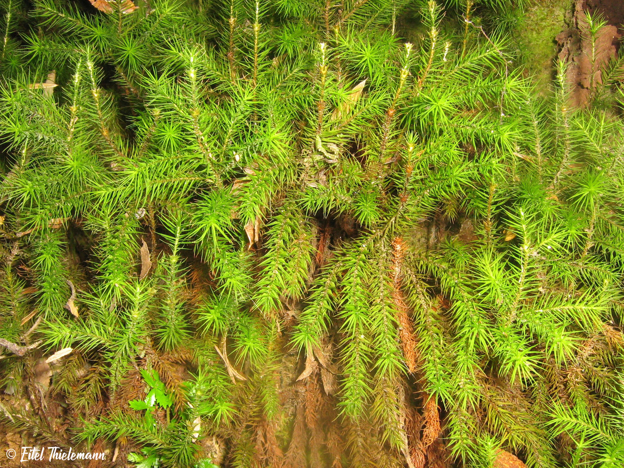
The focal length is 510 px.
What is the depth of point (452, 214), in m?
0.20
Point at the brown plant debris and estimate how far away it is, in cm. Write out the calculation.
Position in the image: (403, 308)
Opposite edges: (394, 238), (412, 372)
Span in pixels = √((412 - 394)² + (372 - 238)²) = 135 px
Actual span ≈ 5.0 cm
Distance from the camera = focal length × actual span / span in pixels = 510 × 5.0 / 135 = 18.9 cm
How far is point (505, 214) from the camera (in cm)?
19.7
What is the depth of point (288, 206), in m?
0.18
